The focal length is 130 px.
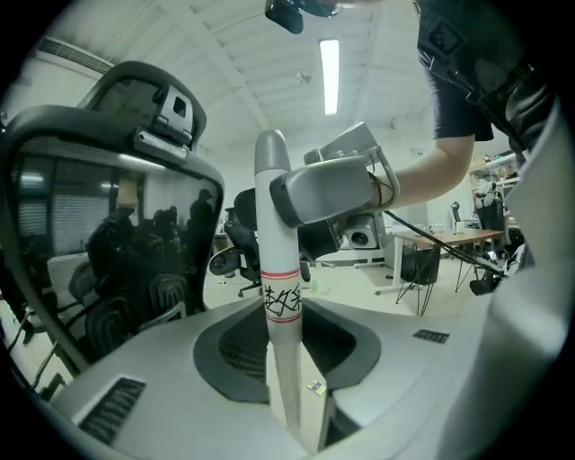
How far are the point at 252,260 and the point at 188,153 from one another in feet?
4.04

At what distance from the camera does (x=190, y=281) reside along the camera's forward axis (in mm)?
333

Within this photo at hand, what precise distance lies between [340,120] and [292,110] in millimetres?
998

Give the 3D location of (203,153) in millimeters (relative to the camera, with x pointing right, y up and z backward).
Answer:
(-1943, 1785, -2814)

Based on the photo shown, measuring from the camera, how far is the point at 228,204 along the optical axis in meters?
2.88

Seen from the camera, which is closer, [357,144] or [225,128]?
[357,144]

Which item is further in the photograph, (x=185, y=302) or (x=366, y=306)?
(x=366, y=306)

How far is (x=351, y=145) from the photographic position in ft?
0.39

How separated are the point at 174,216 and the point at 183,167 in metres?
0.11

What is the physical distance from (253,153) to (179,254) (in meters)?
2.94

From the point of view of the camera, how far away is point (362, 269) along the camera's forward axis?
2.06 meters

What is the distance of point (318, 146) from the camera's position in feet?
7.75

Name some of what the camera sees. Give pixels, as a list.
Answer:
- white handle (274, 269)

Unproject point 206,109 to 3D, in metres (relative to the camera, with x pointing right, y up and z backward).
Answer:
(-1.276, 1.949, -1.653)

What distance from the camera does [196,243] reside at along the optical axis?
34.4 cm

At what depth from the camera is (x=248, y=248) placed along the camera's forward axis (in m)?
1.34

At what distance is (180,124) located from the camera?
0.16 metres

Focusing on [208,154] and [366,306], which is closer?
[366,306]
